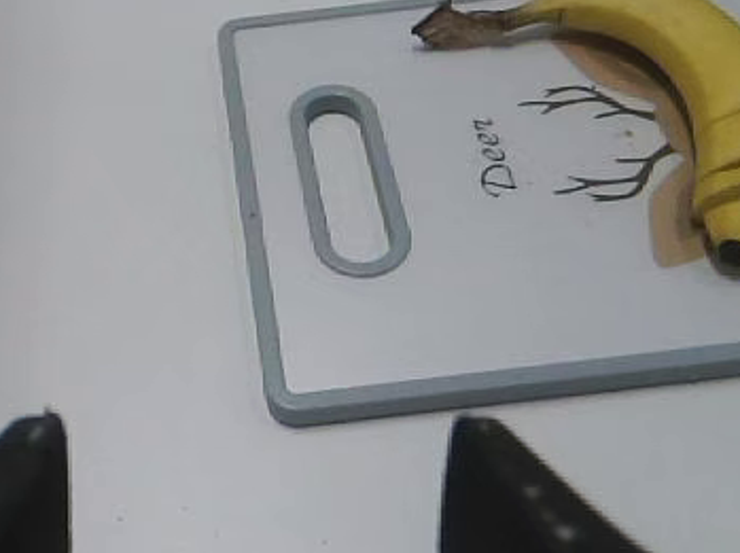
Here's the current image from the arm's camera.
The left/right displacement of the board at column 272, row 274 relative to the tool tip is 0.4 inches to the right.
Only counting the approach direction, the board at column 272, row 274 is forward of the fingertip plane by 11.3 inches.
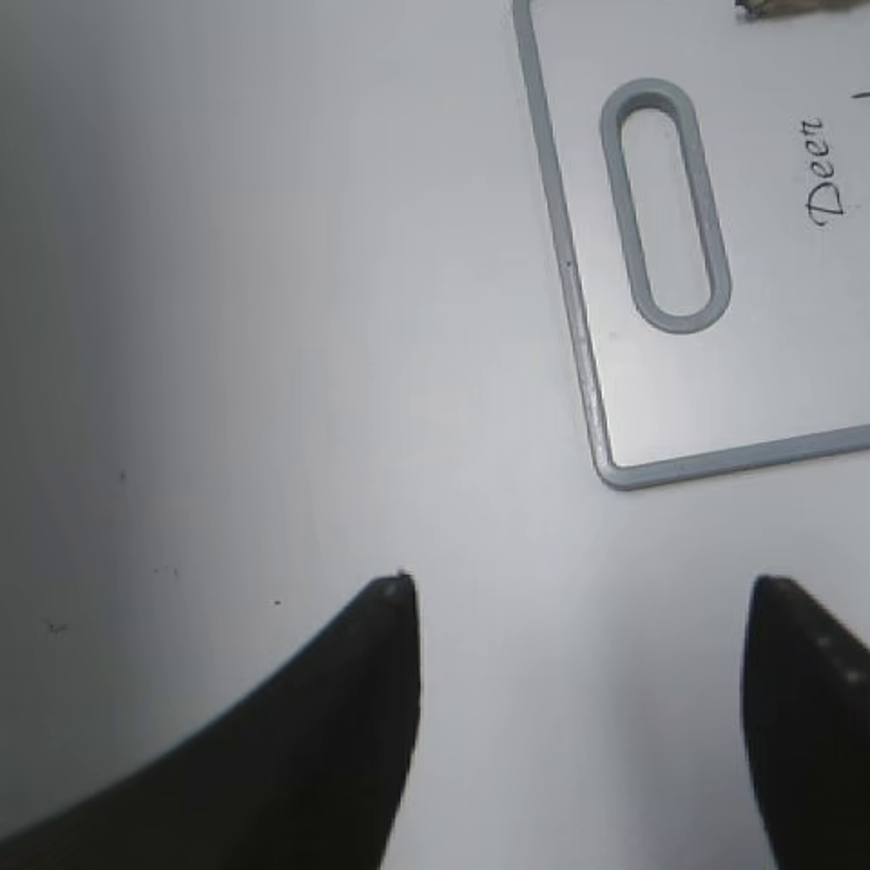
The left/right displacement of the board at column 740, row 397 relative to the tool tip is 2.6 inches to the right.
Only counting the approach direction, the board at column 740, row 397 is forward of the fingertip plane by 9.0 inches.
